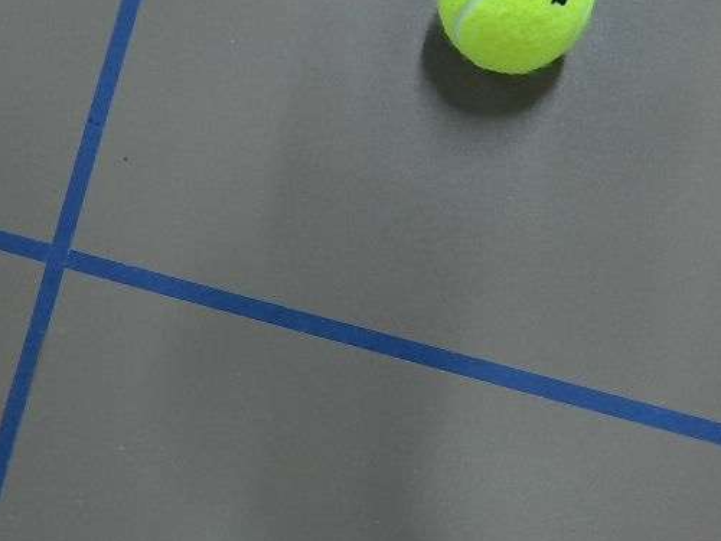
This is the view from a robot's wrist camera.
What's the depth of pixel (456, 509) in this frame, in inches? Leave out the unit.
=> 12.8
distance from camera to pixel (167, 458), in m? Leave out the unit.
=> 0.339
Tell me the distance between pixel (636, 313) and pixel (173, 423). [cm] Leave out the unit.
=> 23.7
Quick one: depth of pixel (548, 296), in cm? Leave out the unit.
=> 32.6
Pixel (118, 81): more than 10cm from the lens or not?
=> yep
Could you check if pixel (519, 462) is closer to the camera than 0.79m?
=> yep
